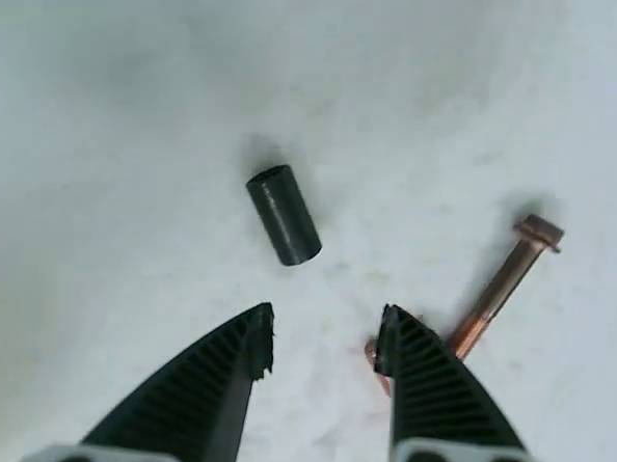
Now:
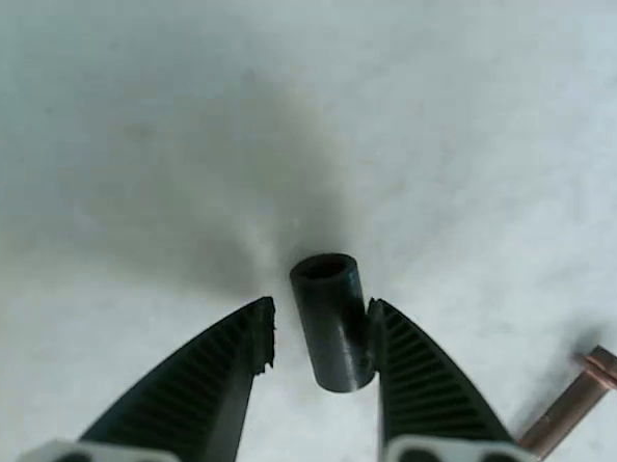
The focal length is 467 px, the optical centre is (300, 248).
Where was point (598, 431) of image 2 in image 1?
[554, 293]
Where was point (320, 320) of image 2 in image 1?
[271, 208]
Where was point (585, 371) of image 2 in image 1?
[522, 238]
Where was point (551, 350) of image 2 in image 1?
[489, 224]
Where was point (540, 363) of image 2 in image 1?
[481, 236]
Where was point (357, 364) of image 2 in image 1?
[305, 239]
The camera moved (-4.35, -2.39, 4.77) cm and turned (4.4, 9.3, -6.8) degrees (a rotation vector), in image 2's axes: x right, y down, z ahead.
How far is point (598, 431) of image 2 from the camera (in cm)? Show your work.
Same point in image 1: (554, 293)
Lens distortion: small
Corrected for the turn = (554, 293) rotated by (-4.4, -9.3, 6.8) degrees = (457, 349)
Shift in x = 457 - 598 = -141 px
Pixels from centre = 457 - 300 = 157 px
Depth = (focal length * move right - pixels from centre * move ahead) / shift = (467 * (-4.35) - 157 * 4.77) / (-141) = (-2031.45 - 748.89) / (-141) = -2780.34 / (-141) = 19.7 cm
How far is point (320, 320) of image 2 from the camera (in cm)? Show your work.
Same point in image 1: (271, 208)
Lens distortion: small
Corrected for the turn = (271, 208) rotated by (-4.4, -9.3, 6.8) degrees = (197, 236)
Shift in x = 197 - 320 = -123 px
Pixels from centre = 197 - 300 = -103 px
Depth = (focal length * move right - pixels from centre * move ahead) / shift = (467 * (-4.35) - (-103) * 4.77) / (-123) = (-2031.45 - (-491.31)) / (-123) = -1540.14 / (-123) = 12.5 cm
